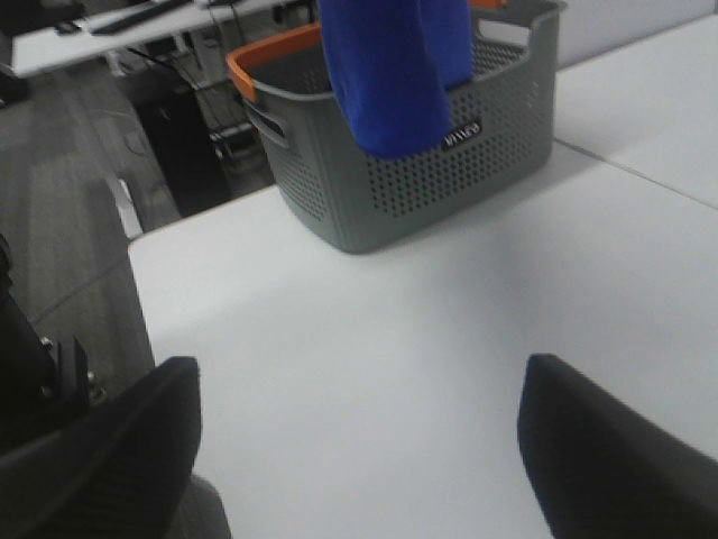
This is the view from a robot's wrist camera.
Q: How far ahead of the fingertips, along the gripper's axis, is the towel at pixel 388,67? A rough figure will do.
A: Approximately 26 cm.
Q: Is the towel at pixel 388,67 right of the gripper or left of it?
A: Right.
